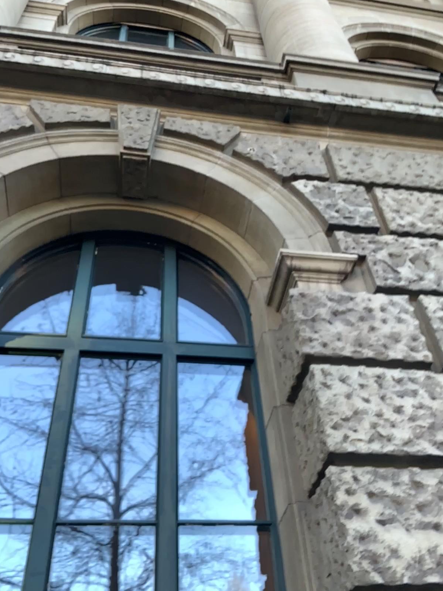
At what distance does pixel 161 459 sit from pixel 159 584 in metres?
0.57

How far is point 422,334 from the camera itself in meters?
2.90

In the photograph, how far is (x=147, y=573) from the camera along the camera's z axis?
2581mm

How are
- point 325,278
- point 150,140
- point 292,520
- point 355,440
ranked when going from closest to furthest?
point 355,440, point 292,520, point 325,278, point 150,140

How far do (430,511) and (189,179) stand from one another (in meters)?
2.50

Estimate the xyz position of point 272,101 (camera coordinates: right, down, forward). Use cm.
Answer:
(37, -141, 432)

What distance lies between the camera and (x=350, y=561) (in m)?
2.11

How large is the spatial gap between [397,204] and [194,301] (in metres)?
1.71

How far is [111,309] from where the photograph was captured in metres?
4.84

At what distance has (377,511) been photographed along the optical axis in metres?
2.18

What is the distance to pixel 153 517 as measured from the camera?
2725 millimetres

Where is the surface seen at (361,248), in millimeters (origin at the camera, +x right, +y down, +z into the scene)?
(793, -266, 3366)

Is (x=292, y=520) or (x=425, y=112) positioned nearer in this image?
(x=292, y=520)

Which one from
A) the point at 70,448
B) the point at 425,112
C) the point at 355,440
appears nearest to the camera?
the point at 355,440

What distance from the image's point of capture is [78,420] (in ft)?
10.1

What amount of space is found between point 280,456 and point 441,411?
0.76 m

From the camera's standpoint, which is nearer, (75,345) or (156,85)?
(75,345)

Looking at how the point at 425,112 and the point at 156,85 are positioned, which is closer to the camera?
the point at 156,85

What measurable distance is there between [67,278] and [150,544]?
203 cm

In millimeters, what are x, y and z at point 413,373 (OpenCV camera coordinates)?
(881, 356, 2712)

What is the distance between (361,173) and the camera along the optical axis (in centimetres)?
396

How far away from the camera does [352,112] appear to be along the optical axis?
441cm

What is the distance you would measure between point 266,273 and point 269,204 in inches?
16.6
